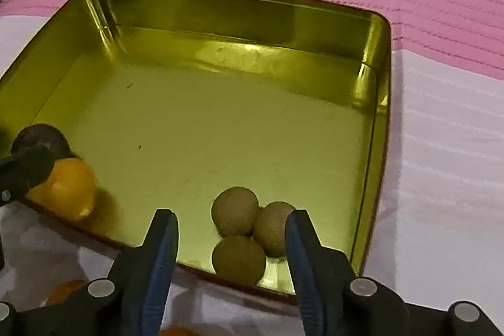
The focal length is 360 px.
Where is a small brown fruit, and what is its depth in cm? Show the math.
Position in the image: (272, 217)
Endpoints: (266, 254), (276, 202)
Size in the image = √((276 - 266)² + (254 - 202)²) = 53 px
Physical size ≈ 2.6 cm
Distance from the camera = focal length · physical size / size in the image = 360 · 2.6 / 53 = 17.7 cm
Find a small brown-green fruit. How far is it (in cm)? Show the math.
Position in the image: (237, 256)
Endpoints: (212, 251), (265, 266)
Size in the image = √((265 - 212)² + (266 - 251)²) = 55 px
Physical size ≈ 2.6 cm
Distance from the camera = focal length · physical size / size in the image = 360 · 2.6 / 55 = 17.0 cm
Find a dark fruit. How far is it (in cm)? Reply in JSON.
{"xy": [36, 135], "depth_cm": 20.5}
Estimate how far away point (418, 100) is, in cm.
22.4
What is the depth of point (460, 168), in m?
0.193
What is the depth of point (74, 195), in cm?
17.7
